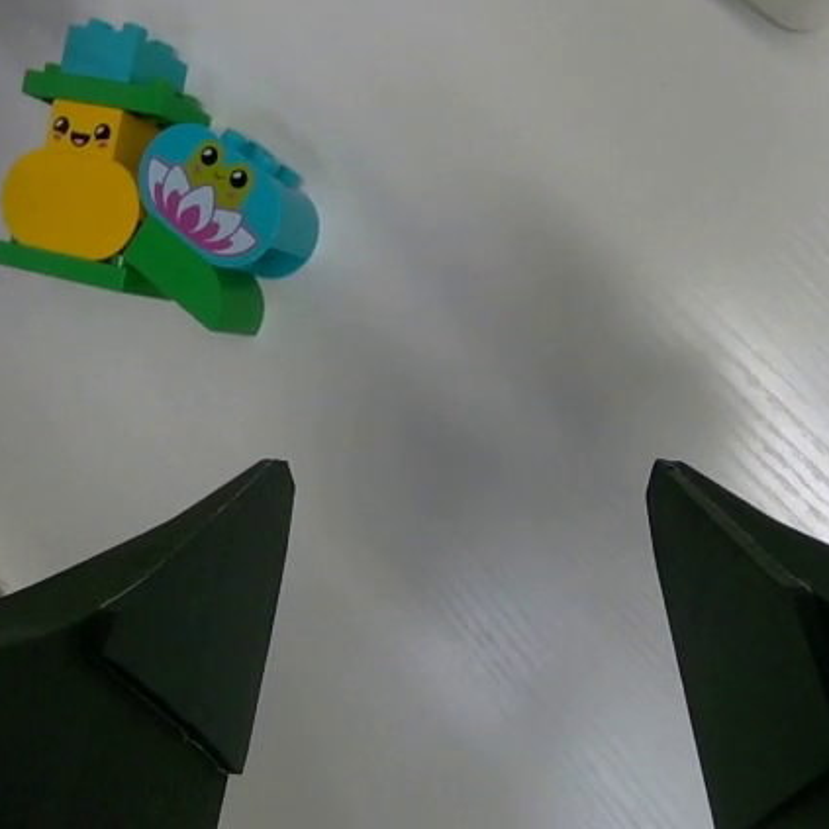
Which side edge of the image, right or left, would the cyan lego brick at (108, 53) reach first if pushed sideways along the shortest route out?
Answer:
left
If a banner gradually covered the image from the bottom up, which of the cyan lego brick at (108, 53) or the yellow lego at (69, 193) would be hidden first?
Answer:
the yellow lego
